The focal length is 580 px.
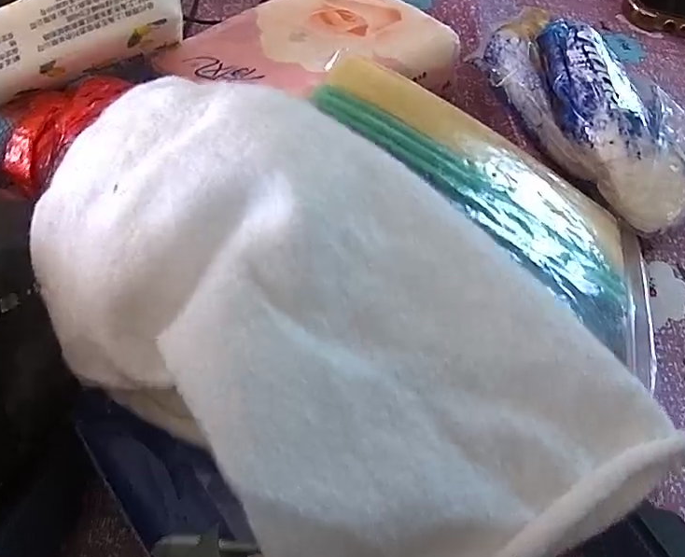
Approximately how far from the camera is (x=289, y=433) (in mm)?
64

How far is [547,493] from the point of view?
0.066 meters

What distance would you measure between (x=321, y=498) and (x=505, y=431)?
0.96 inches

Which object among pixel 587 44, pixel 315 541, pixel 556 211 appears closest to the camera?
pixel 315 541

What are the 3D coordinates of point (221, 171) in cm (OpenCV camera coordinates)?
(-1.6, -1.5, 7.6)

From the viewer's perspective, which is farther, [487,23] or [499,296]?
[487,23]

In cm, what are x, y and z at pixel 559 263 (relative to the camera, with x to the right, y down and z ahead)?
(4.5, -0.3, 11.3)

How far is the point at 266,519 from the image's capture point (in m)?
0.062

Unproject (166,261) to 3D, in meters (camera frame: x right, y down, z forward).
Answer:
(-0.023, -0.002, 0.074)

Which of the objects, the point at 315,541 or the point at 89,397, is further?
the point at 89,397

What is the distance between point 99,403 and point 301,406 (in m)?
0.049

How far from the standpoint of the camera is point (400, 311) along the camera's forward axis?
0.072 metres

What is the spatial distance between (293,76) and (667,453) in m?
0.122

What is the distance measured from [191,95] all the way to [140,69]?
0.074 metres

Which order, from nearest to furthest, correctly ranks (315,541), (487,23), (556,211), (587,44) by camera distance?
(315,541), (556,211), (587,44), (487,23)

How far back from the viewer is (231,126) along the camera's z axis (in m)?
0.079

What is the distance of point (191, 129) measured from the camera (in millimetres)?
80

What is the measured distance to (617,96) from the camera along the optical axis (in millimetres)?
136

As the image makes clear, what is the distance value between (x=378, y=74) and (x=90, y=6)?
7.5 centimetres

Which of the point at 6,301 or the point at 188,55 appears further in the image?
the point at 188,55

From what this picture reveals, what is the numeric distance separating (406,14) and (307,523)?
151mm

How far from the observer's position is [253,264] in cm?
7.0

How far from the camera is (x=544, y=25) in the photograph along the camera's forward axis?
16.1 centimetres
